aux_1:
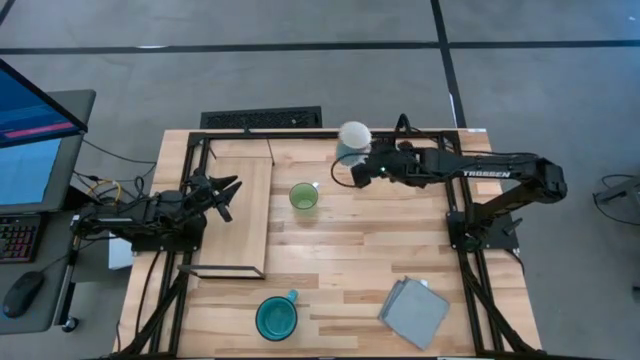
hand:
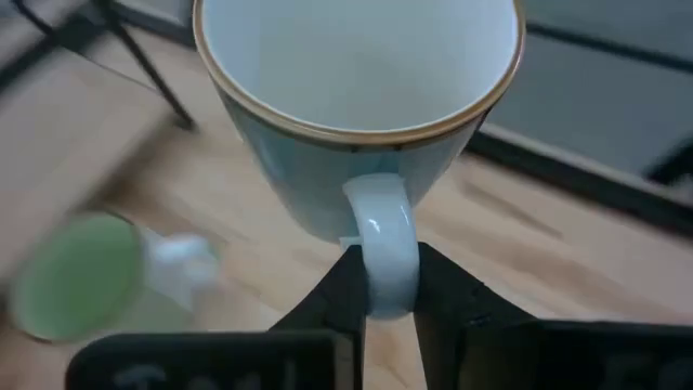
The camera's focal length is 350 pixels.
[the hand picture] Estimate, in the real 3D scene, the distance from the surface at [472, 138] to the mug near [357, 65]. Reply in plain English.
10.2 inches or so.

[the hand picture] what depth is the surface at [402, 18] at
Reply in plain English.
The camera is 5.5 inches from the surface at [402, 18].

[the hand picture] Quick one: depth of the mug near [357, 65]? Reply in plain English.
About 5.7 inches from the camera.

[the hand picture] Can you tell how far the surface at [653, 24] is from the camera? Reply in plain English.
It's about 46.9 inches away.

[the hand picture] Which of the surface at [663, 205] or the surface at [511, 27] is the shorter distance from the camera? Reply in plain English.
Looks like the surface at [511, 27].

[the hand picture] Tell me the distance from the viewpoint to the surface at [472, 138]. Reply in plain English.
The surface at [472, 138] sits about 14.5 inches away.

